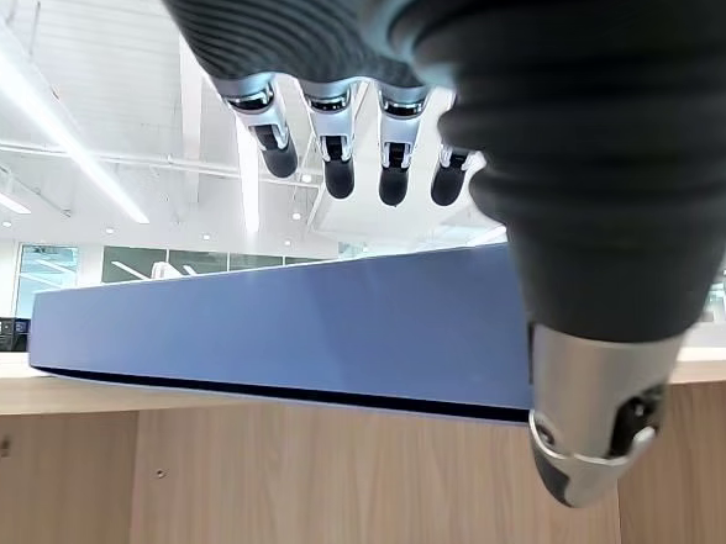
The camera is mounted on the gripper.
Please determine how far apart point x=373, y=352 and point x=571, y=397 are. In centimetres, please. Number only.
5.3
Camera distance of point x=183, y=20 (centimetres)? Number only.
7.7
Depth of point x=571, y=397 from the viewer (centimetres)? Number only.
6.9
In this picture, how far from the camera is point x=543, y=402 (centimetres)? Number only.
7.4
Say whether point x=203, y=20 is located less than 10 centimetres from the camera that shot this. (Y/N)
Y
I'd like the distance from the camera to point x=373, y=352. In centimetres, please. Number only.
11.0
